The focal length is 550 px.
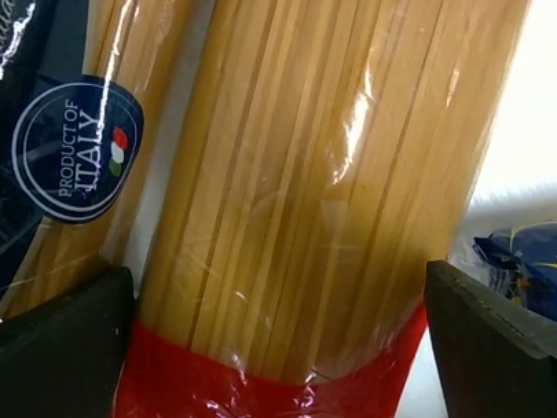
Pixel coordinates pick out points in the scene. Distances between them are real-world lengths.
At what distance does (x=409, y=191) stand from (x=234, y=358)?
5.7 centimetres

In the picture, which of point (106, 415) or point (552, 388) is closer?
point (552, 388)

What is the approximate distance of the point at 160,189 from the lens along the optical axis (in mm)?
147

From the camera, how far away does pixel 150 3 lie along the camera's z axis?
0.385 feet

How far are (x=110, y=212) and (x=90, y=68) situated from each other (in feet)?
0.106

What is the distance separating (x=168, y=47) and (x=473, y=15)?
6.9 cm

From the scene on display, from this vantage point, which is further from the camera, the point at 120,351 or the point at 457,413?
the point at 120,351

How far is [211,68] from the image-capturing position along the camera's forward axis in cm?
12.2

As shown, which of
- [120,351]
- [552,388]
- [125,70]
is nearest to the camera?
[552,388]

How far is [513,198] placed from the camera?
0.166 m

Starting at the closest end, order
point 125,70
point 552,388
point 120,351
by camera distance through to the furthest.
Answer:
point 552,388 < point 125,70 < point 120,351

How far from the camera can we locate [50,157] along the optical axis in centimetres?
11.7

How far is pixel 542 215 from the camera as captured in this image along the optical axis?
0.553 ft

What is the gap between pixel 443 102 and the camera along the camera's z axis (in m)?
0.124

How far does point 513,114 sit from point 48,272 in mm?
135

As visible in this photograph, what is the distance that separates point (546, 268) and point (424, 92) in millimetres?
59

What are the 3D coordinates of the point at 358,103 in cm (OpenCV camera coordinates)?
(1.8, -2.3, 12.0)

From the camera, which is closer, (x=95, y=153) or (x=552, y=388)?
(x=552, y=388)

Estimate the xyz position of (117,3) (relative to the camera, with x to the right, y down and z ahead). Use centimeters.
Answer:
(-3.4, -4.3, 11.5)

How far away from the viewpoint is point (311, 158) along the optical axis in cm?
12.2

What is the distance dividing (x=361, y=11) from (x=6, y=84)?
2.95 inches

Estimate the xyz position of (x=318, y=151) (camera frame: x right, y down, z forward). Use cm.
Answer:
(0.9, -1.3, 12.2)

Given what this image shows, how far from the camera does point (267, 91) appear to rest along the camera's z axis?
11.9 cm
